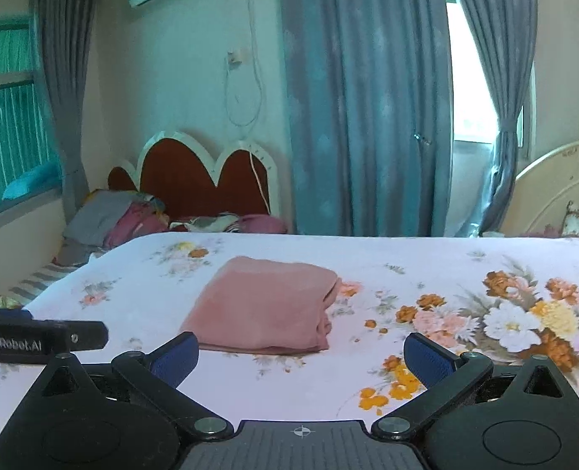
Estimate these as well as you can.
Query: How far away from the viewer does the red scalloped headboard seen at (202,180) sit? Tell me briefly.
Result: Roughly 6.2 ft from the viewpoint.
Query: Could you tell me how far apart pixel (455,51) and the red scalloped headboard seen at (202,180) really are? Answer in a sentence.
Result: They're about 5.4 ft apart.
Query: Is it pixel (470,336) or pixel (413,128) that's closer to the camera? Answer in a sentence.
Result: Pixel (470,336) is closer.
Query: Please compute the straight-line distance between pixel (401,50) and pixel (209,264). Answer in a sentence.
Result: It comes to 4.4 ft.
Query: How far does pixel (401,50) lie from the point of view of this shot? Answer in a sentence.
Result: I'd estimate 4.2 ft.
Query: What distance separates pixel (293,158) from the camera? Tell me briefly.
Result: About 5.4 ft.
Query: Estimate depth: pixel (209,264). Tell me briefly.
Result: Estimated at 2.5 ft.
Query: How far would I have to move to get from pixel (470,336) to pixel (186,119) in a straight line? Answer in a sentence.
Result: I get 6.3 ft.
